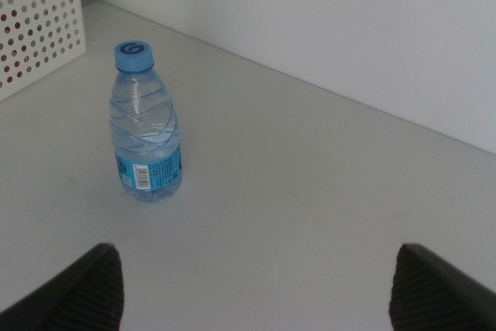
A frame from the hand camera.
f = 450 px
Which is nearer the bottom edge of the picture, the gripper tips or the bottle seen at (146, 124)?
The gripper tips are closer to the bottom edge than the bottle seen at (146, 124).

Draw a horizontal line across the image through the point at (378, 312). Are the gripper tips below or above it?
The gripper tips appear above the point at (378, 312) in the image.

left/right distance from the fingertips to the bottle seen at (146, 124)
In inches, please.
About 3.6 in to the left, I think.

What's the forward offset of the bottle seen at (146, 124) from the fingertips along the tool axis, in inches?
About 11.5 in.

